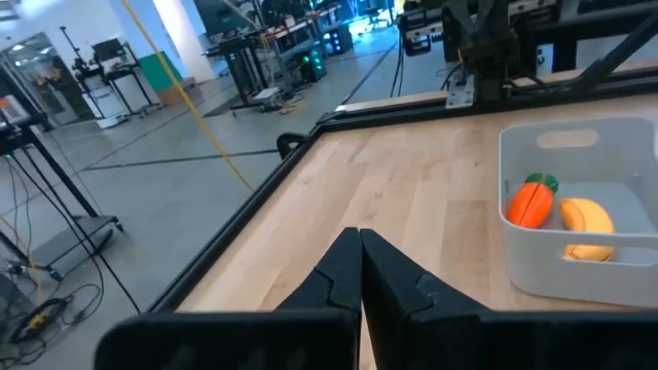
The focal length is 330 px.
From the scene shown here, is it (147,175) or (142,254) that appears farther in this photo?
(147,175)

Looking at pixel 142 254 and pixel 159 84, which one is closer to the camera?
pixel 142 254

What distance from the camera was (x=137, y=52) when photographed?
5514mm

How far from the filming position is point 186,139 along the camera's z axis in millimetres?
4102

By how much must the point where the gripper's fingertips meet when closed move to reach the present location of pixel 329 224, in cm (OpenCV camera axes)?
(-1.3, 3.1, 35.8)

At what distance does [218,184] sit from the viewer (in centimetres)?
266.5

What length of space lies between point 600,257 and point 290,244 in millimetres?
333

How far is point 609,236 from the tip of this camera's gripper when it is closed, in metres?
0.211

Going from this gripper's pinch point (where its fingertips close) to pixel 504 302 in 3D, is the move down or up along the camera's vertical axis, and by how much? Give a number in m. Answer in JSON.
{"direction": "down", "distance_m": 0.082}

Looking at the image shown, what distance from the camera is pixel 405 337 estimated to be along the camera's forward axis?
61 mm

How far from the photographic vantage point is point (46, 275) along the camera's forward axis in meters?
2.243

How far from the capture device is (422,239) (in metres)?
0.390

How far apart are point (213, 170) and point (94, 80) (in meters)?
3.990

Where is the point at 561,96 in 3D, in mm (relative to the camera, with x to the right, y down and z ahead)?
(396, -159, 567)

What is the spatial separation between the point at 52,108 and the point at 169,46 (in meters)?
2.033

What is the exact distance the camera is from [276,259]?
1.422 ft

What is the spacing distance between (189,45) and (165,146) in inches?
94.72

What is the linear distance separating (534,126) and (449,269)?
0.193 meters

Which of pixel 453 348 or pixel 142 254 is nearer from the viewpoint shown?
pixel 453 348

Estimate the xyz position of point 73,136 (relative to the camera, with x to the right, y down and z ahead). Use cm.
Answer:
(-416.9, -84.8, 532.1)

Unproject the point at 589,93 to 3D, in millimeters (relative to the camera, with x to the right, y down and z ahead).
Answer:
(431, -160, 551)

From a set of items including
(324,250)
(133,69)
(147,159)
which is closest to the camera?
(324,250)

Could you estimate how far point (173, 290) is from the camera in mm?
412

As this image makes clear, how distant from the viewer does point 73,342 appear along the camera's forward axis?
5.304 feet

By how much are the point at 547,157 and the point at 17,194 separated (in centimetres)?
448.6

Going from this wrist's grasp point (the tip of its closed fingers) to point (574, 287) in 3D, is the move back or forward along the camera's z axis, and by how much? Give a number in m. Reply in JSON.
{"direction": "forward", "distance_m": 0.153}

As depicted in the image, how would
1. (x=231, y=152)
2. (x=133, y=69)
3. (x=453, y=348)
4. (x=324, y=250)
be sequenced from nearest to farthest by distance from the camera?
1. (x=453, y=348)
2. (x=324, y=250)
3. (x=231, y=152)
4. (x=133, y=69)
